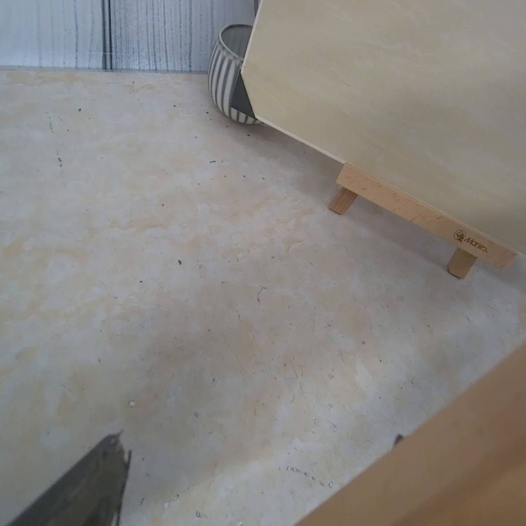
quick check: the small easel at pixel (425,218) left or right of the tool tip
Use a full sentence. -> From the hand's current position, the small easel at pixel (425,218) is to the right.
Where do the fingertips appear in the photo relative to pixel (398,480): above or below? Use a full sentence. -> The fingertips appear above pixel (398,480) in the photo.
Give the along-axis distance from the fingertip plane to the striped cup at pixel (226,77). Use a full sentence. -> Measured along the approach axis, the fingertips are short of the striped cup at pixel (226,77) by 329mm.
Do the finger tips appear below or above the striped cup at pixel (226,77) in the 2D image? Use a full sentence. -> The finger tips appear below the striped cup at pixel (226,77) in the 2D image.
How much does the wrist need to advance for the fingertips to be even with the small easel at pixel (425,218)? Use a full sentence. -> The gripper's remaining advance to be level with the small easel at pixel (425,218) is 231mm.
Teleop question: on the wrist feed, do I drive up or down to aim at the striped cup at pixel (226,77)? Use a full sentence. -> Per the wrist feed, pointing the jaws at the striped cup at pixel (226,77) needs a move up.
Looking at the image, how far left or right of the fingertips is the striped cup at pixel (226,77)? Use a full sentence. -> Seen from the wrist camera, the striped cup at pixel (226,77) is offset from the fingertips by 27mm left.
